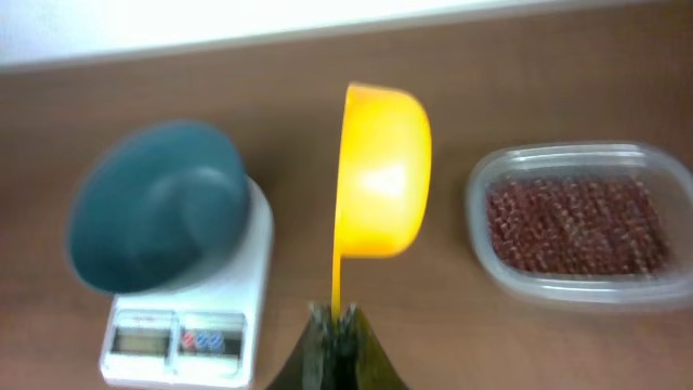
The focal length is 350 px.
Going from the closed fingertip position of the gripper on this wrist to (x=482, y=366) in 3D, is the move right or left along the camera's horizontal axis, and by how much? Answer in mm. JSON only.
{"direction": "right", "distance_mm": 117}

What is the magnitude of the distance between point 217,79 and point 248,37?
0.092 metres

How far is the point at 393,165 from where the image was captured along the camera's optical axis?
9.6cm

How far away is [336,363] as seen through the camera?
7.3 centimetres

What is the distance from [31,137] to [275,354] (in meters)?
0.532

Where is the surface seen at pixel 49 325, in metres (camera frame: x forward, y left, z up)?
(0.385, 0.325, -0.145)

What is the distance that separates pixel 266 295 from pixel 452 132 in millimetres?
273

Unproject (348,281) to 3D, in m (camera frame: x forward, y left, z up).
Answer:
(0.348, -0.005, -0.086)

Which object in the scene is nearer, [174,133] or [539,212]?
[539,212]

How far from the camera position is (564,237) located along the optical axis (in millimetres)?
288

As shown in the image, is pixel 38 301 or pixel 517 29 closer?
pixel 38 301

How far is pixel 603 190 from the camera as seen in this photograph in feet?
0.984

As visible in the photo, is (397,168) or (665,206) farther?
(665,206)

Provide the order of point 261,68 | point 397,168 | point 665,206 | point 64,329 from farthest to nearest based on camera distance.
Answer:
point 261,68, point 64,329, point 665,206, point 397,168

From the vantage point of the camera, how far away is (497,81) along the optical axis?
431 millimetres

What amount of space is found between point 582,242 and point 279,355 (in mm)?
280

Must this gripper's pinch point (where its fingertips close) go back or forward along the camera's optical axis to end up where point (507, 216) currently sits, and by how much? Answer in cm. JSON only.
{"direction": "forward", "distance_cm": 20.9}

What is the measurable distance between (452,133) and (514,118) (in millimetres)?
73

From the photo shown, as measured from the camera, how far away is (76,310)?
0.388 meters

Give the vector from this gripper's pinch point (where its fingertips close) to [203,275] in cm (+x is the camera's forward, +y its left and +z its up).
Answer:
(19.5, 11.6, -3.2)

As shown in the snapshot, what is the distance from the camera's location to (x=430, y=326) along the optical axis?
31.6cm

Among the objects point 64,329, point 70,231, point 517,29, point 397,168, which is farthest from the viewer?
point 517,29

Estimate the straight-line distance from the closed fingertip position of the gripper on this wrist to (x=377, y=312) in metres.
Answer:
0.249

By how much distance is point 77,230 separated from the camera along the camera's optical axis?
0.316 meters

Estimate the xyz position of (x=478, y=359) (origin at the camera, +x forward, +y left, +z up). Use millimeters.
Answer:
(297, -115, -140)

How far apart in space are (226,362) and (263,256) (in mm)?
101

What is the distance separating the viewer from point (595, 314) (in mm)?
297
